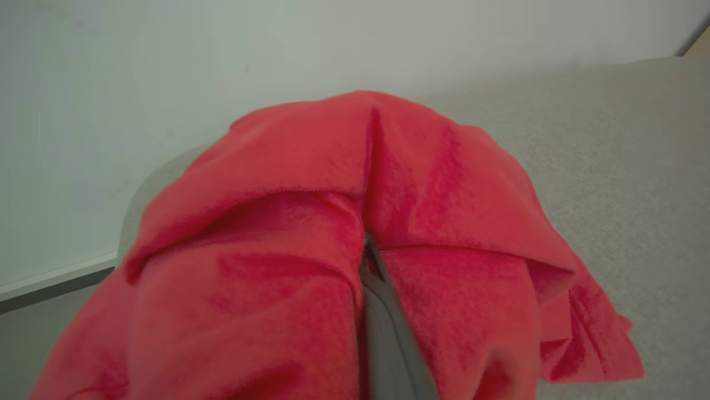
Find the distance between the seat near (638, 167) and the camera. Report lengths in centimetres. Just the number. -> 19.7
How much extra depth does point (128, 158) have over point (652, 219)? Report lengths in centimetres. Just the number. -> 19.0
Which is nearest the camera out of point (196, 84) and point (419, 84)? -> point (196, 84)
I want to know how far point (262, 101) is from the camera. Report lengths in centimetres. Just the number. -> 36.2
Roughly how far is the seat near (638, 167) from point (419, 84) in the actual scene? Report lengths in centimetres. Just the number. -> 30.5
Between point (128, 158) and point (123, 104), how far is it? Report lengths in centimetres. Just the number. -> 8.1
